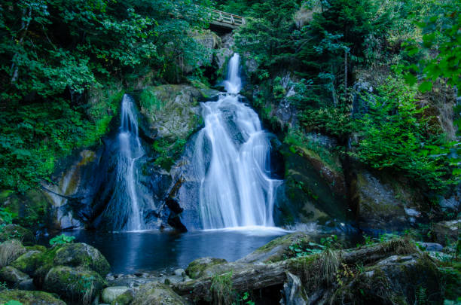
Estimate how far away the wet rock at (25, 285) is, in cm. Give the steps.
Endpoints: (16, 287), (35, 287)
True size: about 30.7 cm
Size in the image = 35 - 16 = 19 px
Focal length: about 240 px
Distance from the camera = focal length * true size / size in the image = 240 * 30.7 / 19 = 387.8 cm
